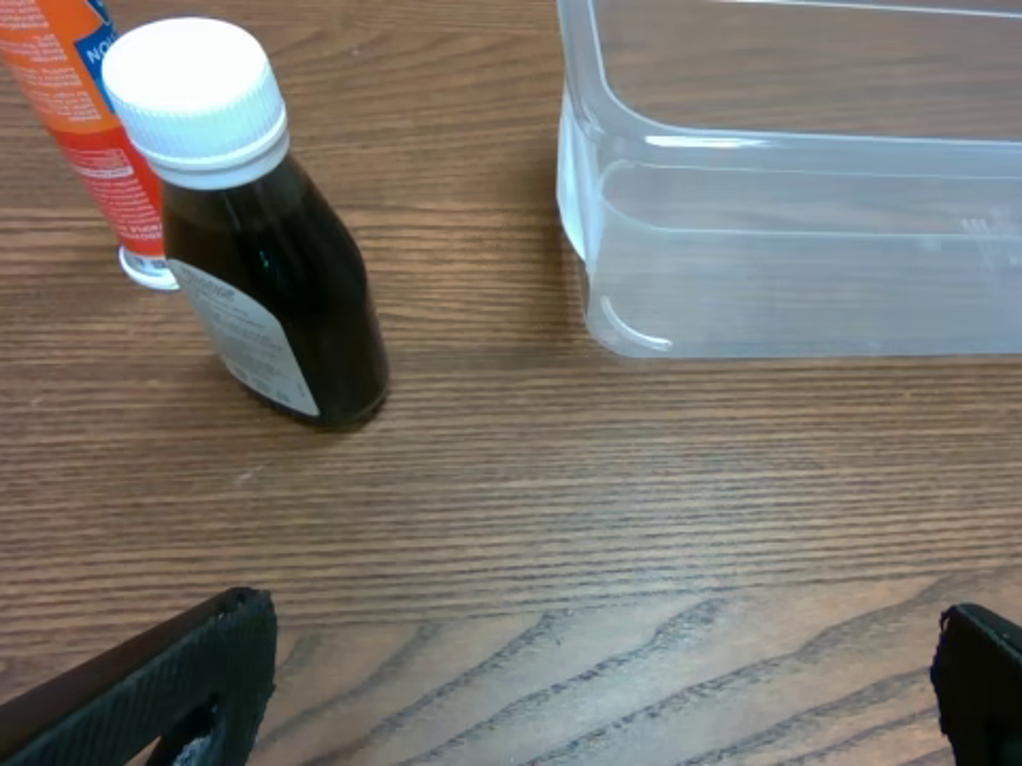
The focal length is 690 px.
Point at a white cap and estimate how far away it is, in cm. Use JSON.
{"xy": [190, 86], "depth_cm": 12.7}
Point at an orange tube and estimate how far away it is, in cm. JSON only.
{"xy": [54, 35], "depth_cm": 16.7}
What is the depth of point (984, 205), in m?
0.197
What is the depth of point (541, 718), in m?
0.175
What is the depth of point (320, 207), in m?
0.164
